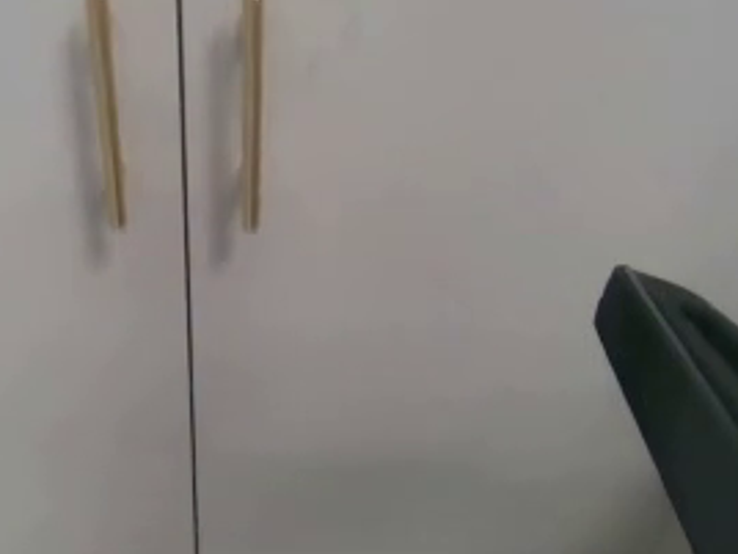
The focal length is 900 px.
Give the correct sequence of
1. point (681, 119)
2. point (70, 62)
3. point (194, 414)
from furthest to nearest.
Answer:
1. point (194, 414)
2. point (681, 119)
3. point (70, 62)

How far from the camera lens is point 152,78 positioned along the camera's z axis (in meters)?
0.460

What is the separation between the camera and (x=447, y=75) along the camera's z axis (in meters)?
0.488

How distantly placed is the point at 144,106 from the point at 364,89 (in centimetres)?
11.8

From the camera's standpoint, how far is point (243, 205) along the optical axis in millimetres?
494

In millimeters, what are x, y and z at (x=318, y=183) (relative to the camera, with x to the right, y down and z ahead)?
(-32, -53, 515)

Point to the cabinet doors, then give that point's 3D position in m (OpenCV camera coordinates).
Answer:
(483, 252), at (0.065, -0.014, 0.562)

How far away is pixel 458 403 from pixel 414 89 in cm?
24.2

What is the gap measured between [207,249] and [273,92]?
107 millimetres

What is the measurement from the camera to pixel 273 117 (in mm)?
486

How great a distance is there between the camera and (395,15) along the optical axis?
1.522 feet

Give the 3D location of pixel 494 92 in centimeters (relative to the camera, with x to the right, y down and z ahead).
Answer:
(6.3, -9.7, 49.8)

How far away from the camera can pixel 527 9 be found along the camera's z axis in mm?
473

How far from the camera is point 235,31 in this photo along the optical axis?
453 mm

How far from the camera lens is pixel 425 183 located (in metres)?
0.526

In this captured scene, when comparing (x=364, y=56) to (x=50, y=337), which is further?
(x=50, y=337)

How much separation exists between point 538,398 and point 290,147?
0.884 ft
